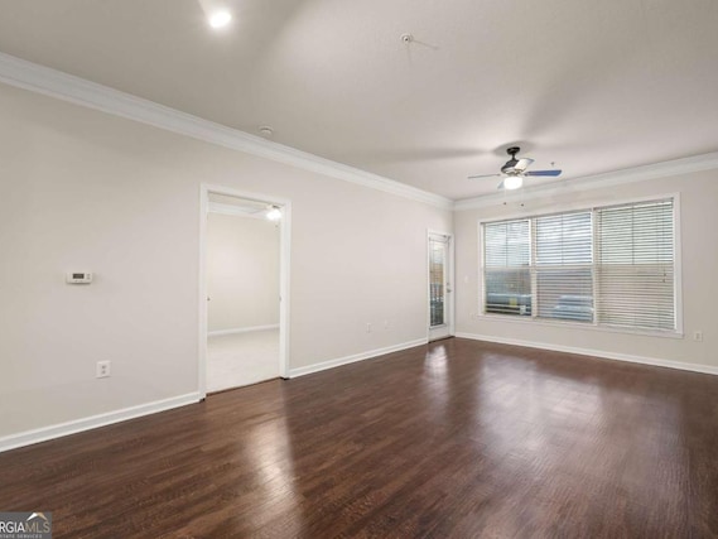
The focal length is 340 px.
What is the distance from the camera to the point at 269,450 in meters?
2.52

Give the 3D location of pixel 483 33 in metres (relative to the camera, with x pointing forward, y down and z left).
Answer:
(2.17, -1.51, -0.81)

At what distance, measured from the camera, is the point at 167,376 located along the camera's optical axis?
3.33m

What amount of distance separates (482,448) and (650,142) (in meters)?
3.94

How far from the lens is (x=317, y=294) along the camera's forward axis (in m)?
4.54

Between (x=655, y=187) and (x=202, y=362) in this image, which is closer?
(x=202, y=362)

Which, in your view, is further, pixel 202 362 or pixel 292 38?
pixel 202 362

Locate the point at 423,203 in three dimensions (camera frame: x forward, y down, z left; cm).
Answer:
(625, -121, -120)

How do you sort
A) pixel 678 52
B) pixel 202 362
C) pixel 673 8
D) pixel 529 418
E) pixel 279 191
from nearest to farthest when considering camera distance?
pixel 673 8, pixel 678 52, pixel 529 418, pixel 202 362, pixel 279 191

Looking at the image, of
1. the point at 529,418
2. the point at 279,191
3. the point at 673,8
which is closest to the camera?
the point at 673,8

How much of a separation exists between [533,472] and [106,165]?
401 cm

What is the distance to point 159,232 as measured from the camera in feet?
10.8

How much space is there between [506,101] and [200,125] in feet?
9.64

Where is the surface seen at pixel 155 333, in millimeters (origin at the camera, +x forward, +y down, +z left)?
(3273, 594, 1868)

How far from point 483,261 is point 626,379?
9.97 feet

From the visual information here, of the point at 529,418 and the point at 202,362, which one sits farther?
the point at 202,362

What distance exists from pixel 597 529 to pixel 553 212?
16.3ft

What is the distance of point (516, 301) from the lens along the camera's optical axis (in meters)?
6.09

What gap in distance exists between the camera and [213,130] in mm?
3611

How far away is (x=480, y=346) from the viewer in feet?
19.2

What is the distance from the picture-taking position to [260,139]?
3926 millimetres

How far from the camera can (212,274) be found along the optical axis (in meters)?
7.44

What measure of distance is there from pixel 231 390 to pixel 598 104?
15.0 feet
